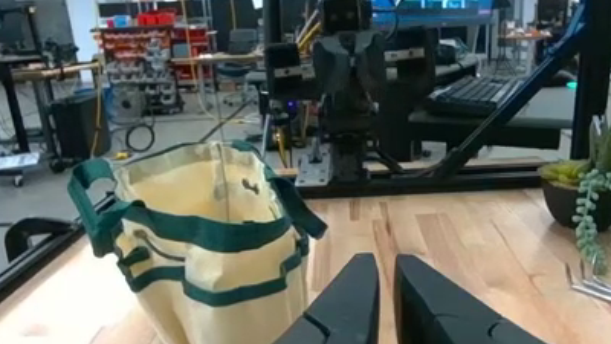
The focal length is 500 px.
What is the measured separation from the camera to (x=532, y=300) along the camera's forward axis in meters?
0.389

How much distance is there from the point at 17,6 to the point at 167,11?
105.1 cm

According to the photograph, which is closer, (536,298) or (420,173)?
(536,298)

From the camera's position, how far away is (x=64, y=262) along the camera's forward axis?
19.83 inches

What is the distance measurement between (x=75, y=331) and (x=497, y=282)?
13.65 inches

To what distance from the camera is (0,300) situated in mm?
450

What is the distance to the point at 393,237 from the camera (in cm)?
49.5

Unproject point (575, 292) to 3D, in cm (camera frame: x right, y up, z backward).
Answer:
(22.5, -10.0, -39.3)

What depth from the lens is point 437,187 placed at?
2.076 ft

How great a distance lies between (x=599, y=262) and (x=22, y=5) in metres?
4.285

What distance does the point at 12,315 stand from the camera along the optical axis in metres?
0.426

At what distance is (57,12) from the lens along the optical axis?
400.4 centimetres

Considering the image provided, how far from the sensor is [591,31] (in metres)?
0.625

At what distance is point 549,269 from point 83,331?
1.300 feet

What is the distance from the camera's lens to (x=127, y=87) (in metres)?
3.880

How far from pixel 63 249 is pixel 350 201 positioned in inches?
12.40

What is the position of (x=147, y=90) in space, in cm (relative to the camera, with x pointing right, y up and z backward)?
(-120.2, 61.8, -389.7)

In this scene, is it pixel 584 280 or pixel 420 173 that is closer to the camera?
pixel 584 280

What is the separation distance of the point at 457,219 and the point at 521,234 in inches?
2.71

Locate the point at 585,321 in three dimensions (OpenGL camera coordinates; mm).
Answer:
(215, -115, -359)
